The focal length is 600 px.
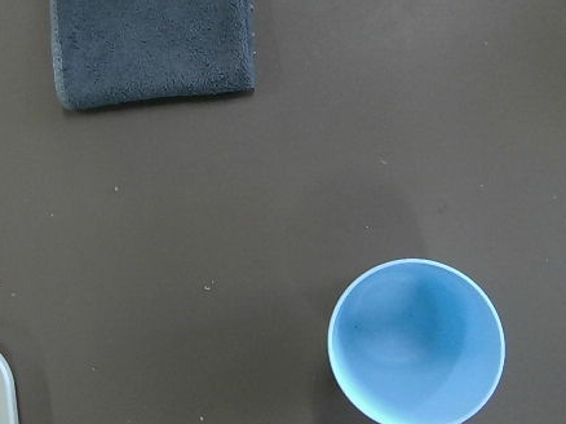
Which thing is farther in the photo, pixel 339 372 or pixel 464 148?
pixel 464 148

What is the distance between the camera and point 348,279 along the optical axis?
0.357m

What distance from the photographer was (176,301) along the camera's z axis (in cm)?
36.5

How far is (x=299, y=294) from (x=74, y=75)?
19.2cm

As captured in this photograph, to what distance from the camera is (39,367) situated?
37.1cm

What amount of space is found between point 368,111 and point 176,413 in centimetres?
21.5

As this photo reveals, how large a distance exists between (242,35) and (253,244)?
126 mm

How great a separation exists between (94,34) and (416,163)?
8.40 inches

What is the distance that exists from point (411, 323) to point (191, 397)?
0.138m

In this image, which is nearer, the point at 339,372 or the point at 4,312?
the point at 339,372

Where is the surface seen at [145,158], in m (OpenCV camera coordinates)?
(-0.086, -0.034, 0.371)

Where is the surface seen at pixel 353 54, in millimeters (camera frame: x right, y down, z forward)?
(43, -96, 362)

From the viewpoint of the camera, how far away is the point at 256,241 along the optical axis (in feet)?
1.189

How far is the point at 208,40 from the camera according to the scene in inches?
14.14

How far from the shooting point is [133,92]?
36.1 cm

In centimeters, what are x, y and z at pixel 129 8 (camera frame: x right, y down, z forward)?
(-9.5, -12.7, 36.5)

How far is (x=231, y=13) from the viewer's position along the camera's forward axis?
14.00 inches

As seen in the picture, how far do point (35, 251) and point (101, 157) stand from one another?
0.239 feet

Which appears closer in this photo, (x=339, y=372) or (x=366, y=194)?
(x=339, y=372)

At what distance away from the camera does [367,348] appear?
0.352m

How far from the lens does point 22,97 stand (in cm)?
37.9
